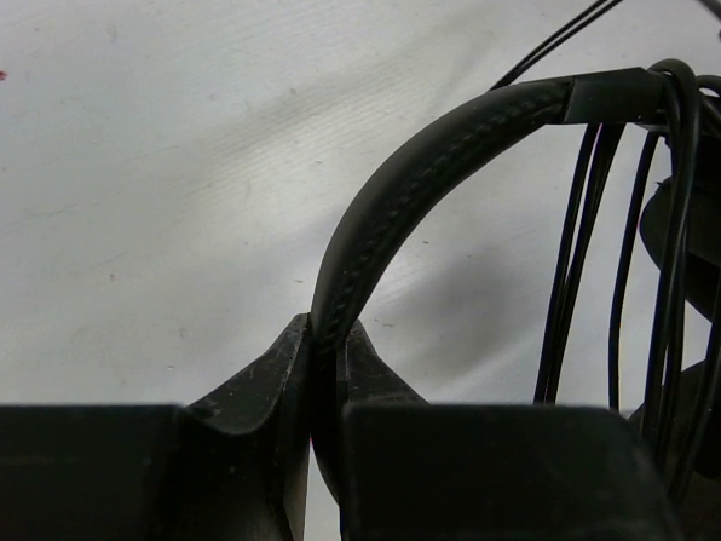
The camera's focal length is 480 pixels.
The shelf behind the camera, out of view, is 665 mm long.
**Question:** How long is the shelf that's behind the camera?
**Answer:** The shelf is 665 mm long.

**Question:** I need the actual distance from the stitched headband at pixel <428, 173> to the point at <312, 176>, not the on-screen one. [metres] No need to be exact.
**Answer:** 0.16 m

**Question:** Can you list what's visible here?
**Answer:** I can see dark gripper fingers, black headphones with a stitched headband, thin black cables, a whitish surface and a small red spot at the left edge.

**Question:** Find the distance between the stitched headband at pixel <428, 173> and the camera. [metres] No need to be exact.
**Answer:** 0.10 m

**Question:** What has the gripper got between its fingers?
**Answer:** A black headphone headband

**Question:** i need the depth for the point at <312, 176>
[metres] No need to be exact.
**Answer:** 0.25 m

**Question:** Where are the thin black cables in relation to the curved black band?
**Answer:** The cables are draped over the right end of the band and hang down beside it.

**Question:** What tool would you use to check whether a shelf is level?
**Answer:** A spirit level

